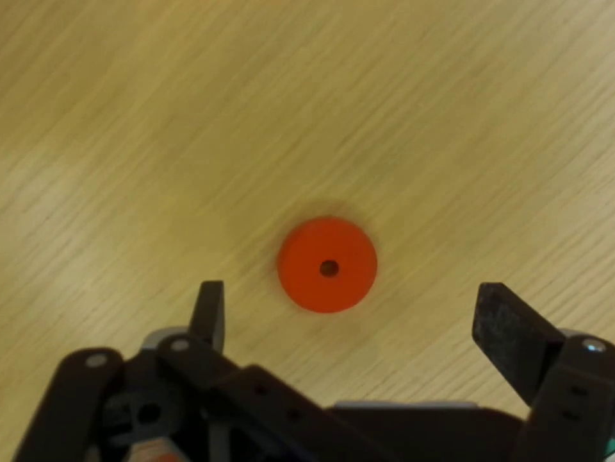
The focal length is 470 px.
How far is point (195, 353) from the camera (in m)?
0.112
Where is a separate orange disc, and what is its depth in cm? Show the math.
Location: (327, 257)
Edges: (277, 265), (377, 265)
Span in pixels = 377 - 277 = 100 px
Real span ≈ 3.7 cm
Distance from the camera = focal length · real span / span in pixels = 470 · 3.7 / 100 = 17.4 cm
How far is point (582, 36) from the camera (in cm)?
16.1
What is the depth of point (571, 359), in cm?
10.8
